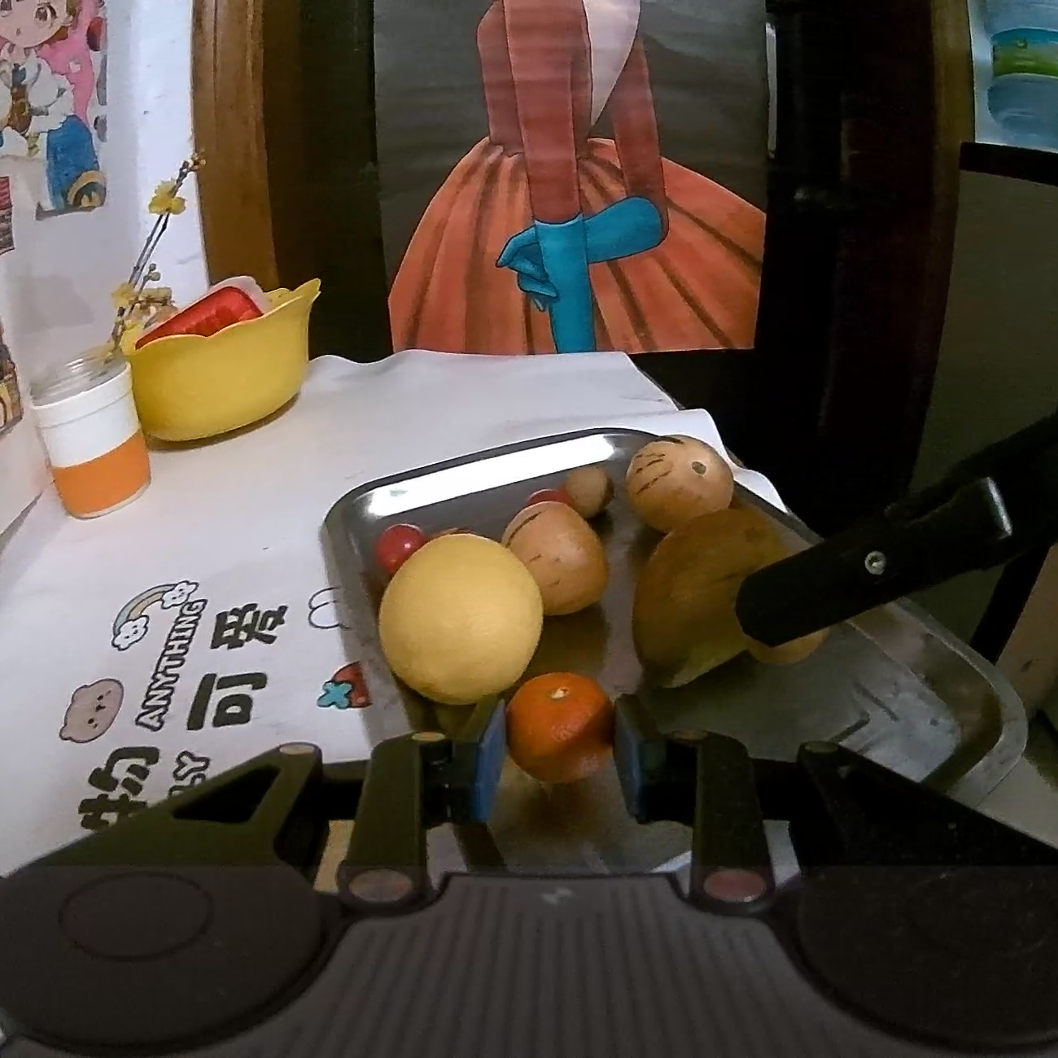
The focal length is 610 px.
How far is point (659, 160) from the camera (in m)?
0.74
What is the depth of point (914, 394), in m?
0.75
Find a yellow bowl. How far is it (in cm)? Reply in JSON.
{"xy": [197, 387], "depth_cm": 38.5}
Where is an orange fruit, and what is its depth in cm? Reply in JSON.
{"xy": [559, 714], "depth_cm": 15.7}
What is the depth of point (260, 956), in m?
0.04
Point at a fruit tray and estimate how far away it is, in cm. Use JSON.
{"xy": [894, 688], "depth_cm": 20.1}
